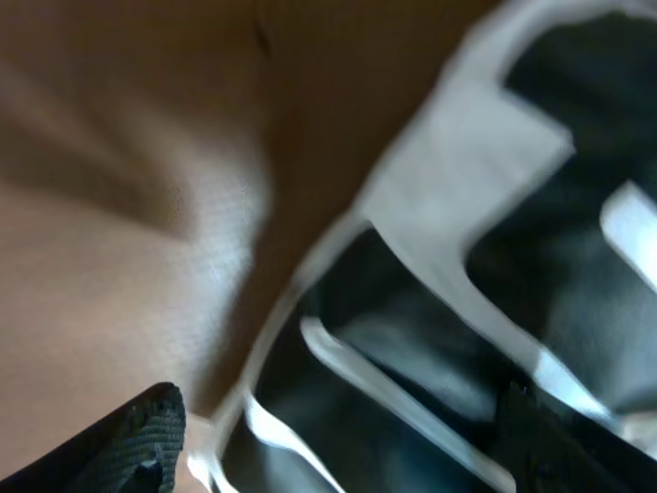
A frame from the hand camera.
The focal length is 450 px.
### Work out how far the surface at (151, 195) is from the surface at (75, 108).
The distance is about 27 mm.

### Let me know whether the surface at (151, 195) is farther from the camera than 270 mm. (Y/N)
N

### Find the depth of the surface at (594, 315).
Looks like 101 mm.

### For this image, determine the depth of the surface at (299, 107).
118 mm, roughly.

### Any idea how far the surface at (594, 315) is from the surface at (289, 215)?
I get 83 mm.

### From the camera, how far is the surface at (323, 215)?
Approximately 131 mm.

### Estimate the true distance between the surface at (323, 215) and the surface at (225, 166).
approx 31 mm

